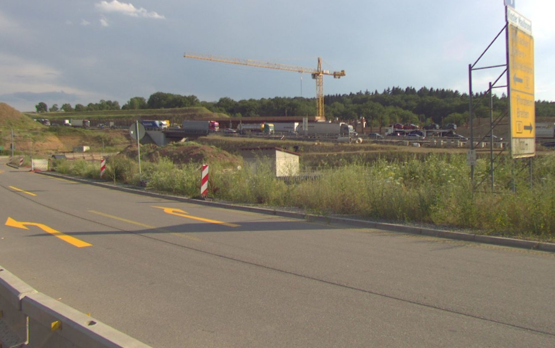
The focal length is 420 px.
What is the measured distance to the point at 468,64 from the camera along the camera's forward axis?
34.3 ft

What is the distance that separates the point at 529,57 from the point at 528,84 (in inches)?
27.0

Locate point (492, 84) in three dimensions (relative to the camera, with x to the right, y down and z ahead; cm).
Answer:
(582, -235, 1156)

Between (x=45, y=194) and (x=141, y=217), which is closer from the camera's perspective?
(x=141, y=217)

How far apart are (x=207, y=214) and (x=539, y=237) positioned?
25.4 feet

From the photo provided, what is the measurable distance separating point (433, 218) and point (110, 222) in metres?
7.45

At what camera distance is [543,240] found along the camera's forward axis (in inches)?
291

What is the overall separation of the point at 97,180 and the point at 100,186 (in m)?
4.27

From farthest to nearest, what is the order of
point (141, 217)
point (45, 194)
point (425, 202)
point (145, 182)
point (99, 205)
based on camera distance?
point (145, 182)
point (45, 194)
point (99, 205)
point (141, 217)
point (425, 202)

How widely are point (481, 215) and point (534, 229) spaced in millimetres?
920

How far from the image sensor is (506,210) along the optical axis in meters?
8.66

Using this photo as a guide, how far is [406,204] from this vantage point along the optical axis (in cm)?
992

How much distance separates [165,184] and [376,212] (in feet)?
30.9

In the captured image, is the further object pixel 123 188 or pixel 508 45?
pixel 123 188

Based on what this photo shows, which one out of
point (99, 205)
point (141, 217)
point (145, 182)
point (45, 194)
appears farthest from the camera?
point (145, 182)

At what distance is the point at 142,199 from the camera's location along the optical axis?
1580 centimetres

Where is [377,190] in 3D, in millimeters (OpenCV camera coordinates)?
(2416, 377, 10366)

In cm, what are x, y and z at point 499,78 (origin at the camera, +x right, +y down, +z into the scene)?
(592, -250, 1141)

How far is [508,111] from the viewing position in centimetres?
1001

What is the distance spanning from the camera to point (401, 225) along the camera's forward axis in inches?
356

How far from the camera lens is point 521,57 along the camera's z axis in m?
10.2

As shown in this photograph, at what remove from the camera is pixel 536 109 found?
36.5 feet

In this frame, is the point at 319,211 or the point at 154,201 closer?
the point at 319,211
